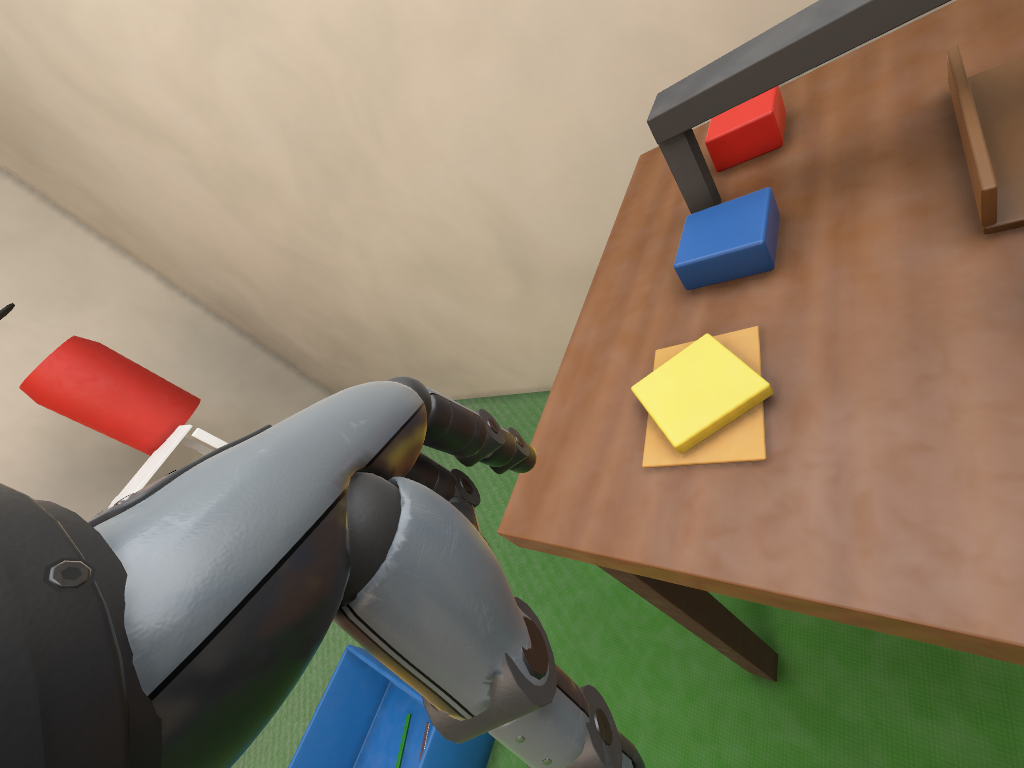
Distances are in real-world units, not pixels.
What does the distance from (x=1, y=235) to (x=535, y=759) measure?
297.4cm

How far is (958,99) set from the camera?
0.37 meters

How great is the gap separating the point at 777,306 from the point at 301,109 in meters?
1.20

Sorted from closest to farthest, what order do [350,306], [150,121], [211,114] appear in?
[211,114], [150,121], [350,306]

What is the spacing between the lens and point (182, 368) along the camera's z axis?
2331 millimetres

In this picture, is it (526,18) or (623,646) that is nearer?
(526,18)

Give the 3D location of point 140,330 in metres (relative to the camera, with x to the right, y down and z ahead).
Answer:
(-1.891, -0.272, 2.220)

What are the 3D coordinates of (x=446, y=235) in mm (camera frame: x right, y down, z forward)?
(-192, -435, 1277)

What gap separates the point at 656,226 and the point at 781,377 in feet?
1.09

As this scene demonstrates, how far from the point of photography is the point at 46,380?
1480 millimetres

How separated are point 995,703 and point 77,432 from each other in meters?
3.09

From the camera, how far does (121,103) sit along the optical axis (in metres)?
1.31

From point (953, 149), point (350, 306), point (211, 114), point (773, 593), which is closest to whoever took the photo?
point (773, 593)

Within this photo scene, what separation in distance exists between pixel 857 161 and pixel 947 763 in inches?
35.47

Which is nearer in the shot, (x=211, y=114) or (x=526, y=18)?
(x=526, y=18)

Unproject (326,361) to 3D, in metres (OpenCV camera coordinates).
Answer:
(-1.045, -0.127, 2.458)

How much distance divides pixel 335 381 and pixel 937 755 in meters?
2.72

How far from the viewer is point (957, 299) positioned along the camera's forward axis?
0.32 m

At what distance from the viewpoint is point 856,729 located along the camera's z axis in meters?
0.75

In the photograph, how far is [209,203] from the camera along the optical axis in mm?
1578

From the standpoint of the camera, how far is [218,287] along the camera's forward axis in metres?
2.15

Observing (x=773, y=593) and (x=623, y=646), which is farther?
(x=623, y=646)

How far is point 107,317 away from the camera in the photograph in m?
2.13
